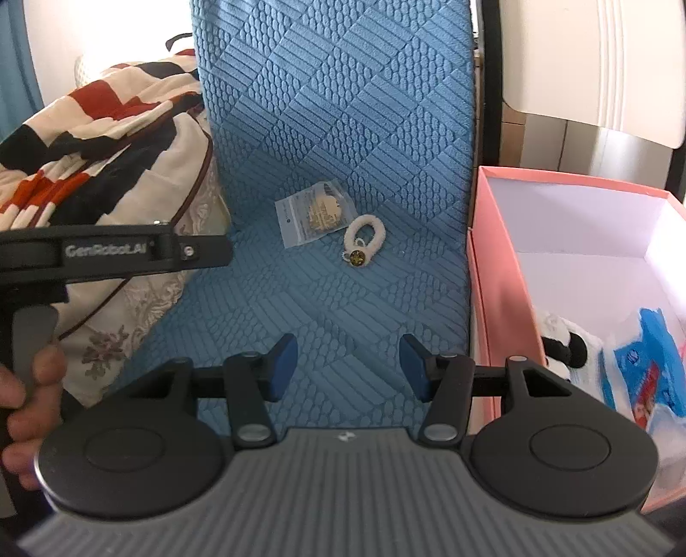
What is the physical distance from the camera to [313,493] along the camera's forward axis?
0.130 ft

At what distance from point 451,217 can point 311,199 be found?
7.60 inches

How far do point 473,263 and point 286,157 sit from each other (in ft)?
0.914

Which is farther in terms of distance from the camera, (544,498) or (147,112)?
(147,112)

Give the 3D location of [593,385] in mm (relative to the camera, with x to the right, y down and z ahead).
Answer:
(223, 110, 207)

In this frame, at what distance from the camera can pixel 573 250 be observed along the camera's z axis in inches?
13.53

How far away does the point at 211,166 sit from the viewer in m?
0.411

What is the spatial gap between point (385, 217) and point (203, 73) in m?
0.324

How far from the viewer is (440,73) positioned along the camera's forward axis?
0.913ft

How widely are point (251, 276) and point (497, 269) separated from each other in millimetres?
294

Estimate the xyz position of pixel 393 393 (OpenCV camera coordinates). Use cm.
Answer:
(3.9, 11.2, 25.5)

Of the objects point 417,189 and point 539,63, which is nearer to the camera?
point 539,63

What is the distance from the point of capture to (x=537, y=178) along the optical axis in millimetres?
296

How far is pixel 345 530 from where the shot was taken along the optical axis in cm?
3.3

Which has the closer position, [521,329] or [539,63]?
[521,329]

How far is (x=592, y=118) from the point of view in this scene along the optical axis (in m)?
0.256

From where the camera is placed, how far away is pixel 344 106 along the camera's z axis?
33.8 cm

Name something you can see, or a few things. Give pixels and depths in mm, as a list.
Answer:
- black-and-white plush toy (562, 342): 216 mm
